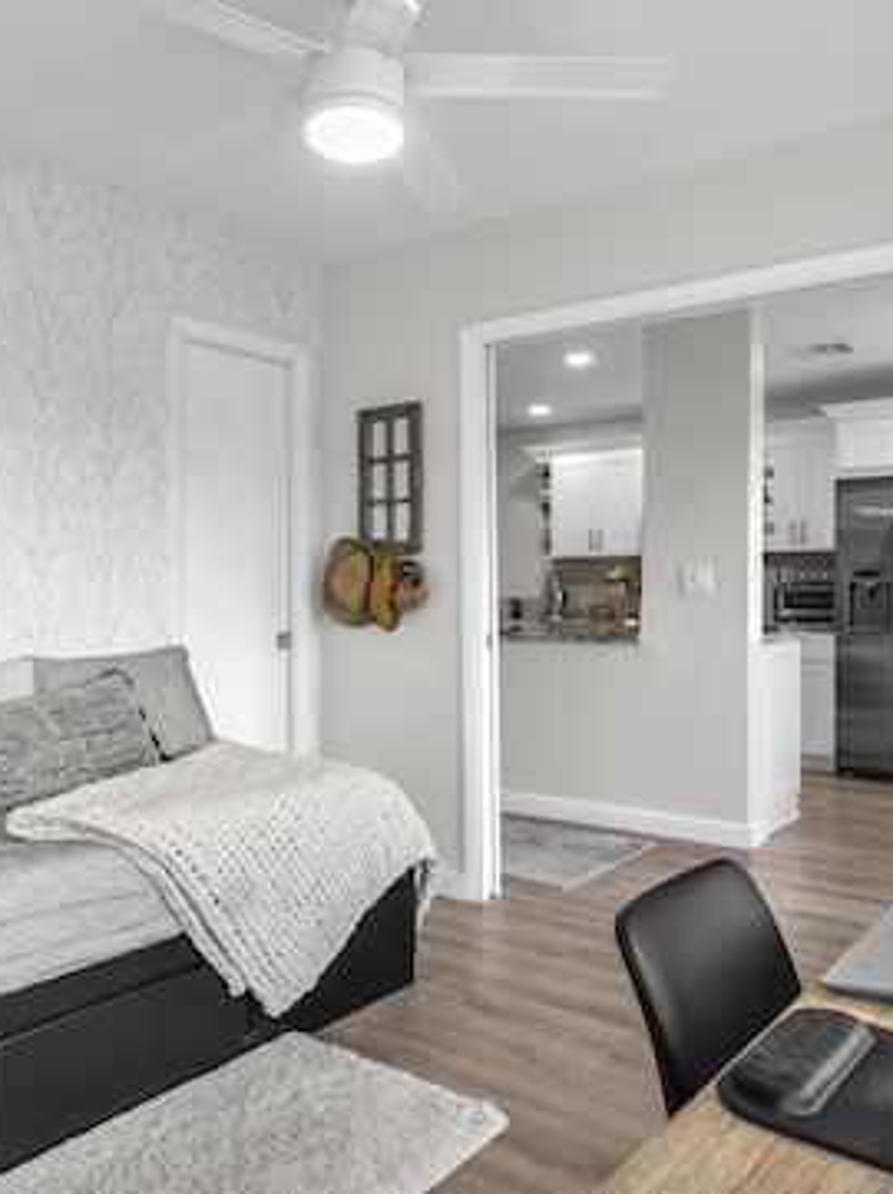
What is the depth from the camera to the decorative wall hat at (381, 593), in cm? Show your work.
Edge pixels: (379, 545), (384, 631)
True span parallel to the image plane: about 33.0 cm
Span in pixels = sqrt((384 - 379)^2 + (631 - 545)^2) = 86 px
Focal length: about 1050 px
Depth = focal length * true span / span in pixels = 1050 * 33.0 / 86 = 402.9 cm
